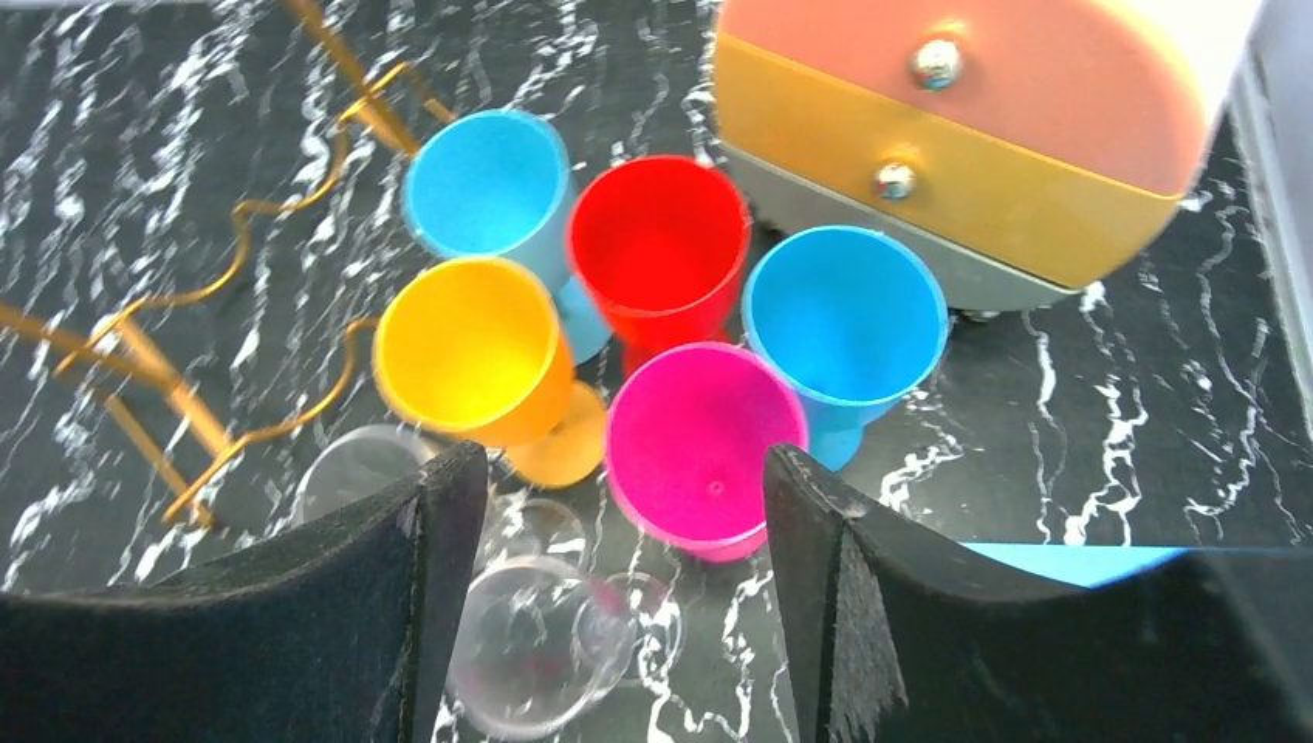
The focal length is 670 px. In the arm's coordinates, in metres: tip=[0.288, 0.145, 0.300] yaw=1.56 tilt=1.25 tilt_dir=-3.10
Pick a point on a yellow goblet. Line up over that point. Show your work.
Yellow goblet: pixel (476, 380)
Spot straight below the gripper: (685, 535)
Gap right in the image ≈ -0.116 m
Gap up in the image ≈ 0.094 m
Image right, in the arm's axes = (cos(yaw), sin(yaw)) = (cos(1.56), sin(1.56)) = (0.011, 1.000)
Image up, in the arm's axes = (-sin(yaw), cos(yaw)) = (-1.000, 0.011)
Move = gap right * image right + gap up * image up = -0.116 * (0.011, 1.000) + 0.094 * (-1.000, 0.011) = (-0.095, -0.115) m
New position = tip + move = (0.288, 0.145) + (-0.095, -0.115) = (0.193, 0.030) m
Distance to move = sqrt((-0.095)^2 + (-0.115)^2) = 0.149 m
Lined up before moving (within 0.02 m)? 0.149 >= 0.02, so no
